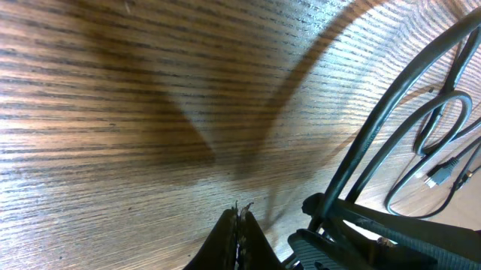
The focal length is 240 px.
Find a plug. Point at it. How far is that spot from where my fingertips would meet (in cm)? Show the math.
Where the fingertips would meet: at (238, 221), depth ≈ 9.5 cm
Plug: at (440, 172), depth ≈ 36.4 cm
Forward = object depth - fingertip depth = 36.4 - 9.5 = 26.9 cm
Right of the fingertips ≈ 30.1 cm
Down from the fingertips ≈ 2.2 cm
Distance = √(forward² + right² + down²) = √(26.9² + 30.1² + 2.2²) = 40.4 cm
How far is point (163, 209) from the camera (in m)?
0.097
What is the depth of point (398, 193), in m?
0.320
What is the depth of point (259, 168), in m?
0.113
